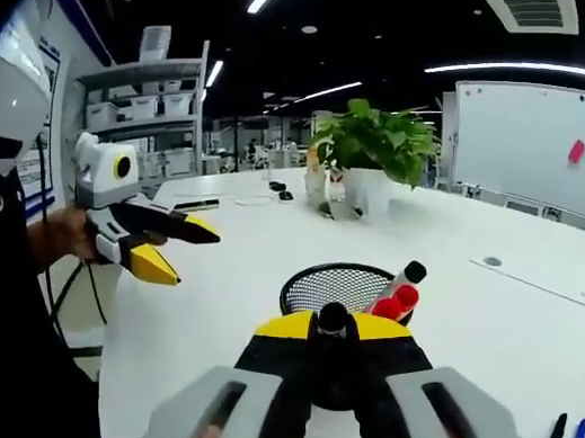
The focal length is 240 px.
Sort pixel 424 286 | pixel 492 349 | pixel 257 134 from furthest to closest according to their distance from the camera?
pixel 257 134, pixel 424 286, pixel 492 349

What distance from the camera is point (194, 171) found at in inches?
88.89

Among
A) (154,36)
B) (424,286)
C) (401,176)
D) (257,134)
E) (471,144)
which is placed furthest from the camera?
(257,134)

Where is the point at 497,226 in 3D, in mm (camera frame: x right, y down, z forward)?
(582, 33, 495)

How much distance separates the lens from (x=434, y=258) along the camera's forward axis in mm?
381

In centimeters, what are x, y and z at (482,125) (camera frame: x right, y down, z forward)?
(99.7, -49.2, 88.6)

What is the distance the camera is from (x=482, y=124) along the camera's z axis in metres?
0.885

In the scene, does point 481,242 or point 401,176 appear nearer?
point 481,242

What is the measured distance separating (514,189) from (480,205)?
362 mm

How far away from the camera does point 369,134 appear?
1.868 feet

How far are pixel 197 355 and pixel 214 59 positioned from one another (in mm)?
4874

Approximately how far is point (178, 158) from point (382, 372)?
2552mm

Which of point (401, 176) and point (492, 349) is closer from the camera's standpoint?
point (492, 349)

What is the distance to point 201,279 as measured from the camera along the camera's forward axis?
1.138 feet

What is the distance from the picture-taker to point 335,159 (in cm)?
69.8

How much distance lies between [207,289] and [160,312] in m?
0.082

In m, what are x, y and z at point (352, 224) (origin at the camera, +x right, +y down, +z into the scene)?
(0.151, 0.015, 0.590)

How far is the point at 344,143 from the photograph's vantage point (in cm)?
60.3

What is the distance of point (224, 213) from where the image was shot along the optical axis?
0.702 m

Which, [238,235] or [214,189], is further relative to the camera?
[214,189]

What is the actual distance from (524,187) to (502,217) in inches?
18.92

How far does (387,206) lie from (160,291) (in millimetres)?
649

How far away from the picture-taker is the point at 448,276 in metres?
0.316
